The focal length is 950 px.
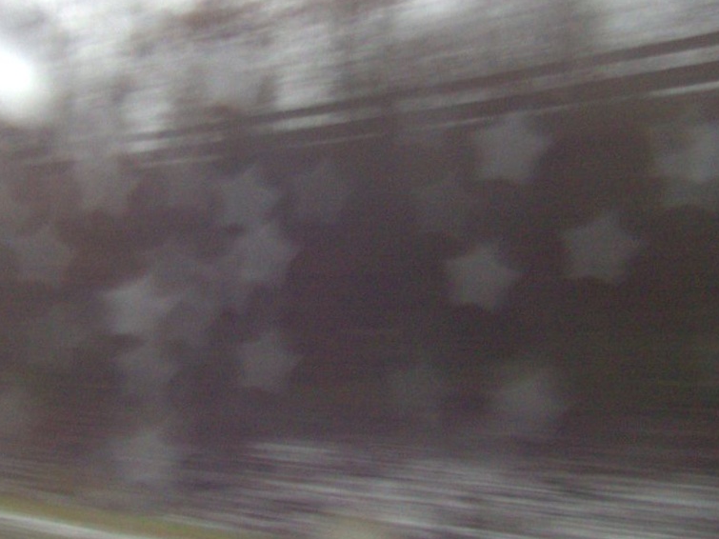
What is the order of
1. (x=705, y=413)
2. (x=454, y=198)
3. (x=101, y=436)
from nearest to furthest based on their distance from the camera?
(x=705, y=413) → (x=454, y=198) → (x=101, y=436)

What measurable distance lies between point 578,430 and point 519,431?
664 mm

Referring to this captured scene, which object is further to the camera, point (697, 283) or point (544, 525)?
point (697, 283)

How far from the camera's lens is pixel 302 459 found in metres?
10.6

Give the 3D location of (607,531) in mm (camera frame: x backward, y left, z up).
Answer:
(-8279, -2035, -2138)

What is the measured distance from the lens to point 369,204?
11.8m

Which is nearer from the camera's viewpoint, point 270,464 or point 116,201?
point 270,464

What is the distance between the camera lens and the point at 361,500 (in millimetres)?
9738

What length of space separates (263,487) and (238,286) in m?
3.79

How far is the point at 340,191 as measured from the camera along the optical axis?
39.5ft

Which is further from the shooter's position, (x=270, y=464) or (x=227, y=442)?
(x=227, y=442)

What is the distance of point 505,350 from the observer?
11.1 m

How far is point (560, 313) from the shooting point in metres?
11.2

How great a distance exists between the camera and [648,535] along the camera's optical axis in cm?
810

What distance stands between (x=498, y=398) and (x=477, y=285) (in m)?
1.26

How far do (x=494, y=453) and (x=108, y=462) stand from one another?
15.8ft

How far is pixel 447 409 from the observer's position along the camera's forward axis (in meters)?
10.8

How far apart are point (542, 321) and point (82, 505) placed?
229 inches

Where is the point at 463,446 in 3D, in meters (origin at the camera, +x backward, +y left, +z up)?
(-9.96, -1.04, -1.77)

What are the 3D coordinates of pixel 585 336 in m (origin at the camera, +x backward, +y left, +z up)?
(-9.68, -2.13, -0.65)

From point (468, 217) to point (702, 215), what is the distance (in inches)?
95.3

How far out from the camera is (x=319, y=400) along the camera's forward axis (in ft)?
37.0

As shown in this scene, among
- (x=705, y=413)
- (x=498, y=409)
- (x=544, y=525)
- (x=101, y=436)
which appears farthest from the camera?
(x=101, y=436)
